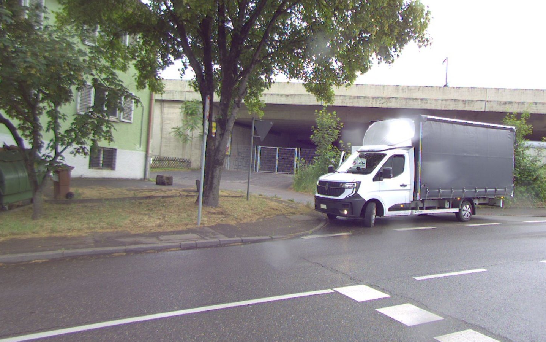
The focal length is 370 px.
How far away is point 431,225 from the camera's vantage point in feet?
34.0

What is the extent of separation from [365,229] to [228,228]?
381cm

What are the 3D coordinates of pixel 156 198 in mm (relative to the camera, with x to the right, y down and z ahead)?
(-3565, 820, 11626)

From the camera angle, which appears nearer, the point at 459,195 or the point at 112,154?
the point at 459,195

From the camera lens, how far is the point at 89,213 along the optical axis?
9432 millimetres

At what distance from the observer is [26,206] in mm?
9697

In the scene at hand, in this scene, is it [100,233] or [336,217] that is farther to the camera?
[336,217]

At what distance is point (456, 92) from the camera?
1116 inches

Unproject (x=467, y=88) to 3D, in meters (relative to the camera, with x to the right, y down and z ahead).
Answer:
(15.04, -6.11, 28.29)

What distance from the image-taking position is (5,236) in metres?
7.43

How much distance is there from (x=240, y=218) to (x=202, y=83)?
14.5 ft

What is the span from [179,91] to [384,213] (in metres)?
25.4

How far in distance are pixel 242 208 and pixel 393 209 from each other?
14.7 ft

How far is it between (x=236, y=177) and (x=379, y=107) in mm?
13923

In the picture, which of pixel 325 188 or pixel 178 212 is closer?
pixel 178 212

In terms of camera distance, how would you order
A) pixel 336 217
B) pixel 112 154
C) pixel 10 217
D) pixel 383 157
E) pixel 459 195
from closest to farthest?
pixel 10 217 < pixel 383 157 < pixel 336 217 < pixel 459 195 < pixel 112 154

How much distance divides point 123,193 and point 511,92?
28.4m

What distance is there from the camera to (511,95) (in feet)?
90.8

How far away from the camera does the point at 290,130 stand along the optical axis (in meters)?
47.2

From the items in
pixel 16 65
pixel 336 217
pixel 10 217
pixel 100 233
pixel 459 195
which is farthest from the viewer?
pixel 459 195

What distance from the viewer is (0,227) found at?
795 centimetres

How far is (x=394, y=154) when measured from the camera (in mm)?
11690

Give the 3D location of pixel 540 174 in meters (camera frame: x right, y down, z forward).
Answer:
(13.24, 0.17, 18.03)
